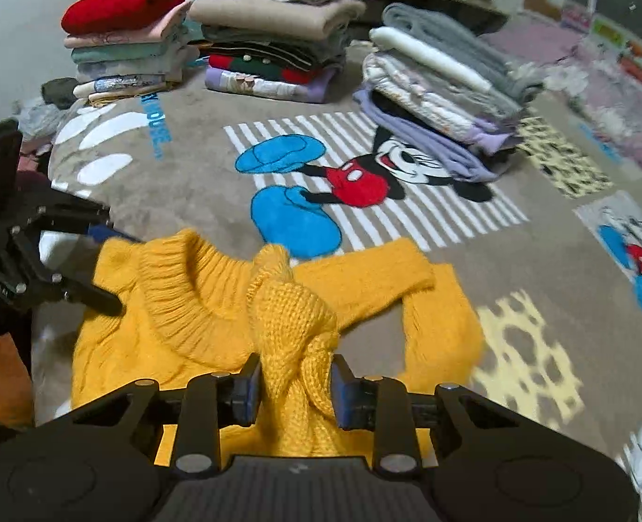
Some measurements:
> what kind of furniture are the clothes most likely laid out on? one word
Bed
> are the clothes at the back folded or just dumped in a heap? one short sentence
They're folded and stacked in piles.
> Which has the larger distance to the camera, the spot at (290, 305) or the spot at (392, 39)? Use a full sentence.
Between the spot at (290, 305) and the spot at (392, 39), the more distant from the lens is the spot at (392, 39).
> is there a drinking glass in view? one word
No
